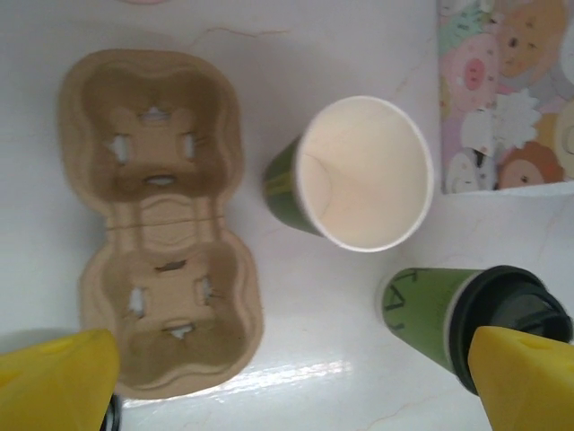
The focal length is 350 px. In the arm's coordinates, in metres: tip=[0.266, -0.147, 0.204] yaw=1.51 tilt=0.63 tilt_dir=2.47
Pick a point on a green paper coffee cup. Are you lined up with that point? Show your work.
Green paper coffee cup: at (435, 309)
Spot straight below the gripper: (198, 275)
Error right in the picture: about 0.150 m
Error up in the picture: about -0.023 m
Picture right, in the arm's axes = (cos(yaw), sin(yaw)) = (cos(1.51), sin(1.51)) = (0.061, 0.998)
Picture up, in the arm's axes = (-sin(yaw), cos(yaw)) = (-0.998, 0.061)
Move = error right * picture right + error up * picture up = 0.150 * (0.061, 0.998) + (-0.023) * (-0.998, 0.061) = (0.032, 0.148) m
Target = tip + move = (0.266, -0.147) + (0.032, 0.148) = (0.298, 0.001) m
Length of the move = sqrt(0.032^2 + 0.148^2) = 0.151 m
Lined up (within 0.02 m)? 0.151 >= 0.02, so no
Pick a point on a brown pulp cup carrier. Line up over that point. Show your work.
Brown pulp cup carrier: at (150, 117)
Spot straight below the gripper: (198, 275)
Error right in the picture: about -0.034 m
Error up in the picture: about 0.115 m
Picture right, in the arm's axes = (cos(yaw), sin(yaw)) = (cos(1.51), sin(1.51)) = (0.061, 0.998)
Picture up, in the arm's axes = (-sin(yaw), cos(yaw)) = (-0.998, 0.061)
Move = error right * picture right + error up * picture up = -0.034 * (0.061, 0.998) + 0.115 * (-0.998, 0.061) = (-0.117, -0.027) m
Target = tip + move = (0.266, -0.147) + (-0.117, -0.027) = (0.149, -0.174) m
Length of the move = sqrt((-0.117)^2 + (-0.027)^2) = 0.120 m
Lined up to begin with (within 0.02 m)? 0.120 >= 0.02, so no
